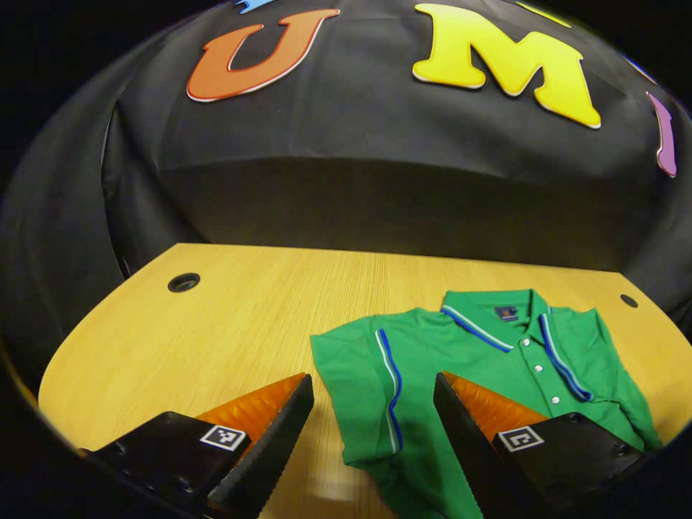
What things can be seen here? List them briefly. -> Polo shirt, wooden table, gripper fingers, black covering, colorful letters
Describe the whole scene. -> A green polo shirt with blue and white stripes lies on a light wooden table, in front of a two-fingered gripper with orange pads. Behind the table hangs a black covering decorated with colorful letters, including an orange U and a yellow M.
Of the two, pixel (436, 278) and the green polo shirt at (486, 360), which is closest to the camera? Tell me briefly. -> It's the green polo shirt at (486, 360).
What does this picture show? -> It shows a gripper's view of a green polo shirt lying on a wooden table, with a black backdrop bearing colorful letters behind it.
